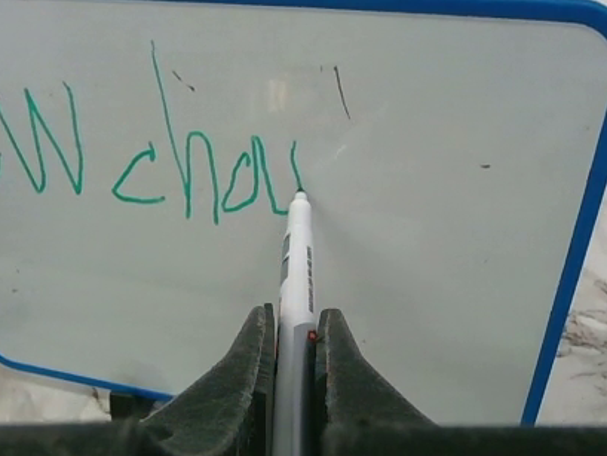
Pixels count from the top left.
- How much distance lies between the spot at pixel (478, 386) and the spot at pixel (66, 129), point to point? Answer in inches. Just the number.
= 8.0
- Estimate the distance between the camera and the spot at pixel (18, 110). Answer in inches. Just the number.
= 9.2
- Find the marker. Give the pixel, then the depth in inches.
= (296, 260), 6.7 inches
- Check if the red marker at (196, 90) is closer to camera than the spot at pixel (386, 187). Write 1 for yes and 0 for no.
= Not in the image.
